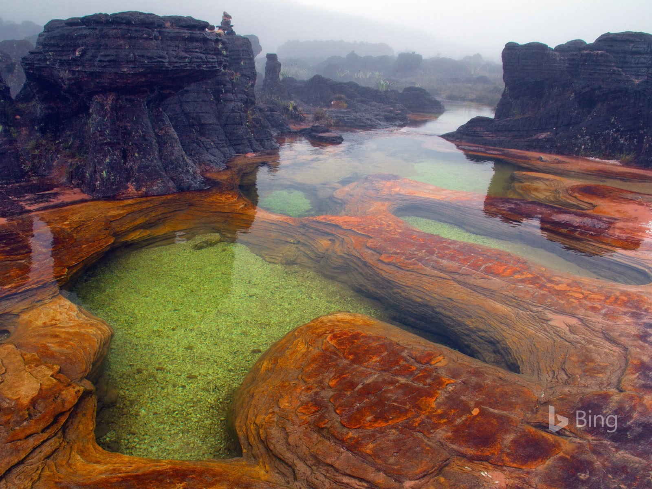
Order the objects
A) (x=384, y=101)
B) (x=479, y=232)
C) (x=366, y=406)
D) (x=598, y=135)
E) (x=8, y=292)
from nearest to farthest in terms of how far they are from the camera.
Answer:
(x=366, y=406), (x=8, y=292), (x=479, y=232), (x=598, y=135), (x=384, y=101)

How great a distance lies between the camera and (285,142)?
532 inches

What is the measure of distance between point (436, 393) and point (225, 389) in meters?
1.78

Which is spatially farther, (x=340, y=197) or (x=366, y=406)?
(x=340, y=197)

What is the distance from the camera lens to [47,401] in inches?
91.4

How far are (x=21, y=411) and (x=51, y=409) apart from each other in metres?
0.15

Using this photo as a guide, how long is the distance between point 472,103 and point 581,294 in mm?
30875

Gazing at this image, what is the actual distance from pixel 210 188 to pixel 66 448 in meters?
5.72

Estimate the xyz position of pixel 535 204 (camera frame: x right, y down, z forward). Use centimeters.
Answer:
(391, -75, 670)

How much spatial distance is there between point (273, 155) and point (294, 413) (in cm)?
972

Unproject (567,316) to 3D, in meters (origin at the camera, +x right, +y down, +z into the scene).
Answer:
(2.32, 0.69, 3.46)

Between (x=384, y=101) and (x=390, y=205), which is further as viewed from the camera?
(x=384, y=101)

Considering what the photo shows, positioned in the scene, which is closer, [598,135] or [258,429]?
[258,429]

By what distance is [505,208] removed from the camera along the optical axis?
256 inches

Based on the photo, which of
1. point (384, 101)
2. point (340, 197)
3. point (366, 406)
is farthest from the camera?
point (384, 101)

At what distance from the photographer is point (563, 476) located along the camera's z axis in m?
1.86

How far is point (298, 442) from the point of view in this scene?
2217 millimetres

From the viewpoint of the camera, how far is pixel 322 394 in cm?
253

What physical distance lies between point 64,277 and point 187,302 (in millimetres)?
1291

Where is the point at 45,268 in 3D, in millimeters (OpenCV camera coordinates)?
(-3043, 259, 3895)

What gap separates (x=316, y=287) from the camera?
4.74m

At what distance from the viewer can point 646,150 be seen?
9.53 meters

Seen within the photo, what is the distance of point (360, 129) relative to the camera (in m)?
17.9
